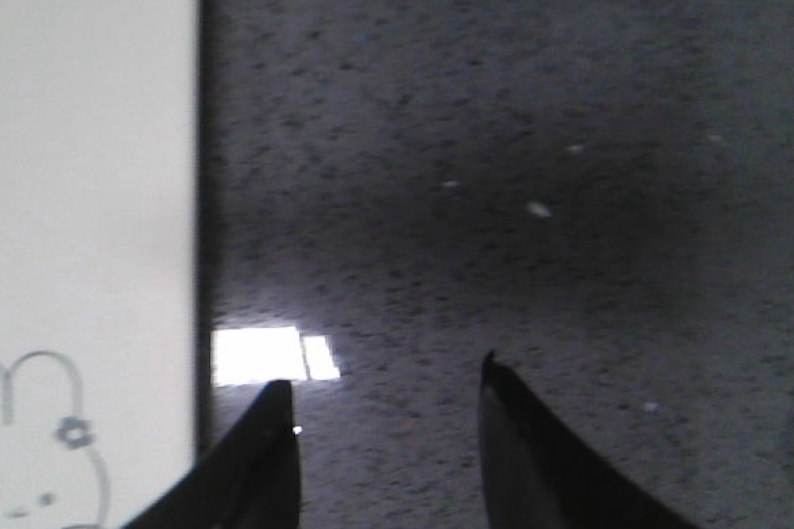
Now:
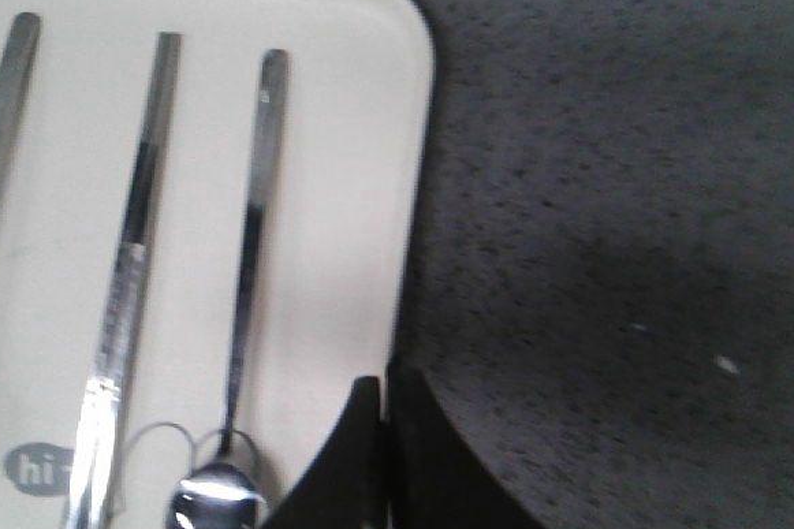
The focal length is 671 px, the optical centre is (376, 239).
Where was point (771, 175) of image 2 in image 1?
[569, 10]
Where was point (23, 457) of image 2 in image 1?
out of view
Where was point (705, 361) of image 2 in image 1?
[518, 210]
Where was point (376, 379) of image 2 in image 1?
on the gripper
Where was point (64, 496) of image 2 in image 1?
out of view
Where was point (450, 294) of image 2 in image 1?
[257, 176]
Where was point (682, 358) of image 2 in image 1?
[496, 210]
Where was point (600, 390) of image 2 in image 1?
[420, 253]
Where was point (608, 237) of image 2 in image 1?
[413, 95]
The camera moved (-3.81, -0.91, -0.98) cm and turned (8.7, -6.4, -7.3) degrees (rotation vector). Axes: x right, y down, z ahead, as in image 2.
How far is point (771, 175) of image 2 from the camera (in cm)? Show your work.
Match in image 1: (569, 10)
Lens distortion: small
Without the rotation = (569, 10) rotated by (-8.7, 6.4, 7.3) degrees = (666, 143)
Disparity in x = 666 - 771 = -105 px
Pixels from centre = 666 - 376 = 290 px
Depth = (focal length × move right - pixels from centre × move ahead) / disparity = (671 × (-3.81) - 290 × (-0.98)) / (-105) = (-2556.51 - (-284.2)) / (-105) = -2272.31 / (-105) = 21.6 cm
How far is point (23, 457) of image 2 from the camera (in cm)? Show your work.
Match in image 1: out of view, so can't triangulate
Depth ≈ 23.6 cm
